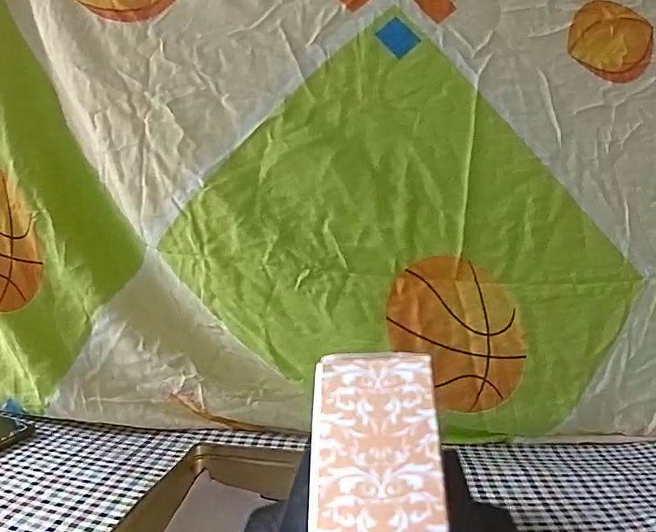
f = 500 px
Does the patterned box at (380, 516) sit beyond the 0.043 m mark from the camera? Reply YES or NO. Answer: YES
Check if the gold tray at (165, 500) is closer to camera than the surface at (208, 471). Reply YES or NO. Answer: YES
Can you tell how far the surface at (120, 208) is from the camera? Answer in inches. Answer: ~19.1 in
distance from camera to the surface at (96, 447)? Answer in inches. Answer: ~17.3 in
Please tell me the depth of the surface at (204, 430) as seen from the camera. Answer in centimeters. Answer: ~51.1 cm
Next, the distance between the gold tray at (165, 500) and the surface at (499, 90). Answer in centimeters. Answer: ~49.2 cm
